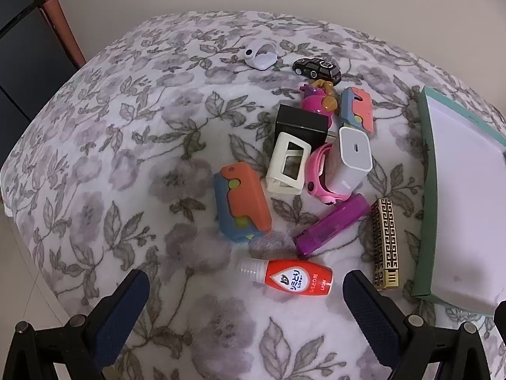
**Grasp planning: width of the orange-and-blue toy at (242, 210)? (Unit: centimetres) Number only.**
4.2

**Distance from the purple lighter at (348, 211) to the orange-and-blue toy at (242, 210)? (Unit: centimetres) Number only.**
9.4

**Estimate the camera's range to the red stain-remover bottle. (Unit: centimetres) Number only.**
16.3

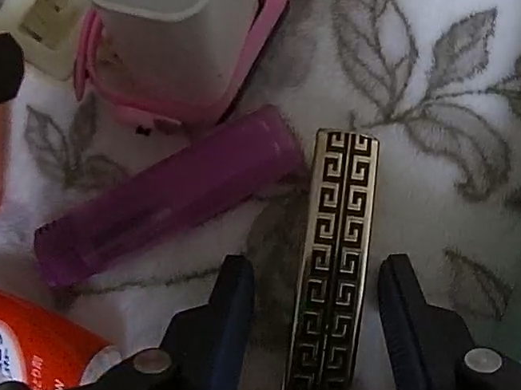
**Grasp planning: width of the purple comb at (207, 178)? (Unit: centimetres) Number only.**
1.9

**Estimate the camera's range to the purple comb at (207, 178). (Unit: centimetres) Number only.**
12.4

